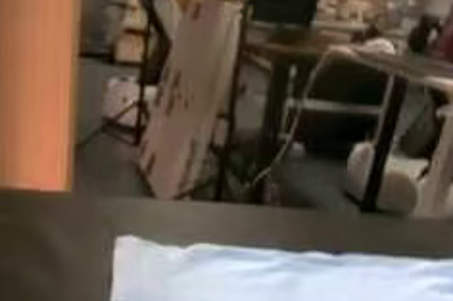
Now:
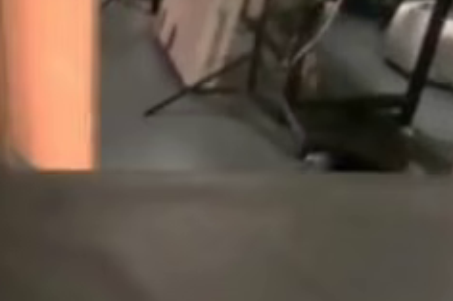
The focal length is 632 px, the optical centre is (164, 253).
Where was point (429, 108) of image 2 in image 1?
hidden
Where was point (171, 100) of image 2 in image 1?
hidden
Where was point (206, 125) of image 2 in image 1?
hidden
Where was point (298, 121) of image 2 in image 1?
hidden
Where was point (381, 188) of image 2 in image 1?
[239, 213]
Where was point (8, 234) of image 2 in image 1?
out of view
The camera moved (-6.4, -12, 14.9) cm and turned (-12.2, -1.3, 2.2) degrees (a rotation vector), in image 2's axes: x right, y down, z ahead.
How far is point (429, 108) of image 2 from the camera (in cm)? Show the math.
In image 1: hidden, so can't triangulate
Estimated depth ≈ 241.9 cm
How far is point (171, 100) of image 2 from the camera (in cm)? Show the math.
In image 1: hidden, so can't triangulate
Estimated depth ≈ 226.5 cm
